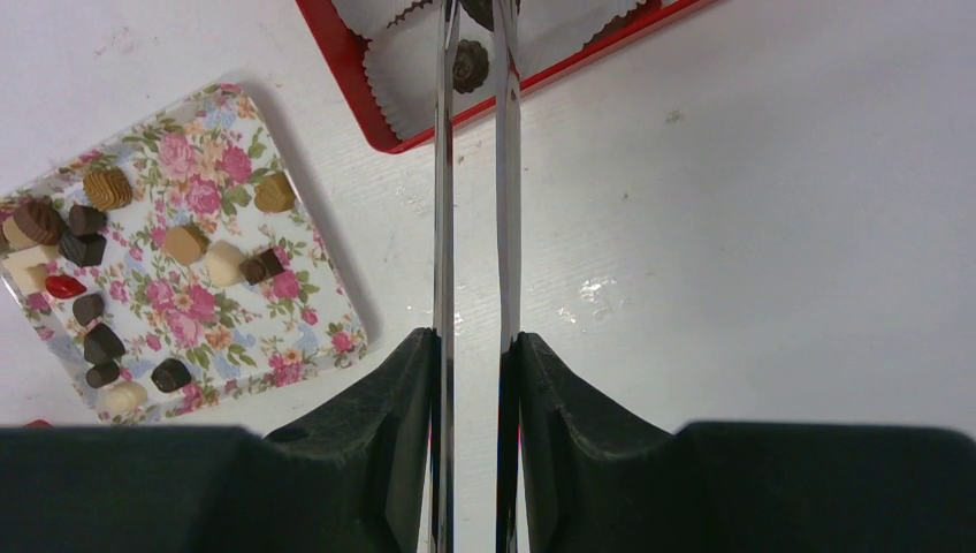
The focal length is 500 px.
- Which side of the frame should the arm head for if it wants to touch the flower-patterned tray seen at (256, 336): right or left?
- Left.
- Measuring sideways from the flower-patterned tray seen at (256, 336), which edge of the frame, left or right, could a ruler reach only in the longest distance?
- Right.
